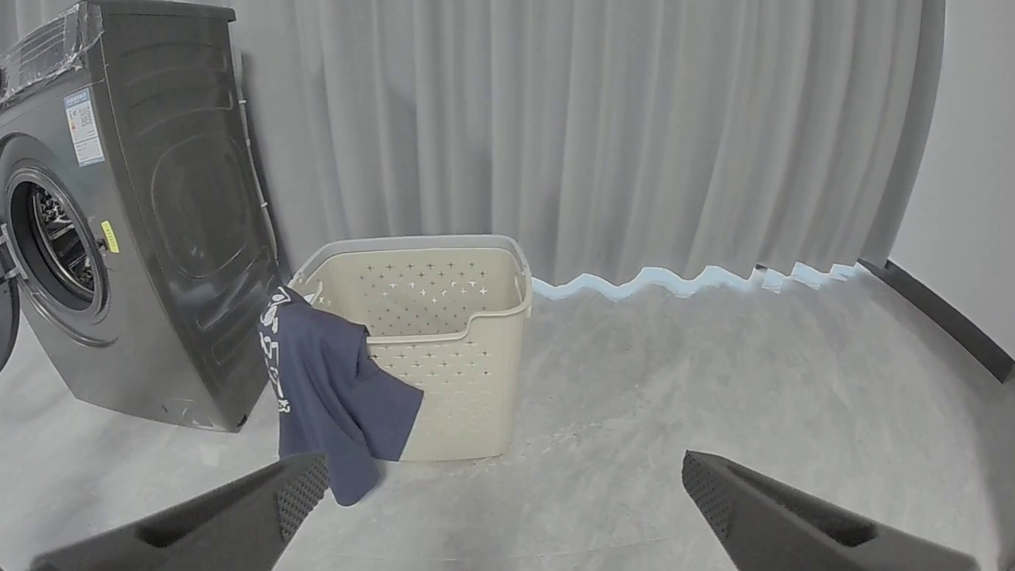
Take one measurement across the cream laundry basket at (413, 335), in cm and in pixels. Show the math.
Actual size ≈ 41.5 cm
Edges: (410, 238), (417, 460)
Apparent size = √((417 − 410)² + (460 − 238)²) = 222 px
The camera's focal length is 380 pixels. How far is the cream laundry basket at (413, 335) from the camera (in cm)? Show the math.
Distance from the camera = focal length × actual size / apparent size = 380 × 41.5 / 222 = 71.0 cm
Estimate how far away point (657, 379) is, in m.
0.841
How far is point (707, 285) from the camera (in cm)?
120.2
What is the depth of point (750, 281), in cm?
122.3
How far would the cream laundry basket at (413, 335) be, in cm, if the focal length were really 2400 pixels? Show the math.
Distance from the camera = focal length × actual size / apparent size = 2400 × 41.5 / 222 = 448.6 cm
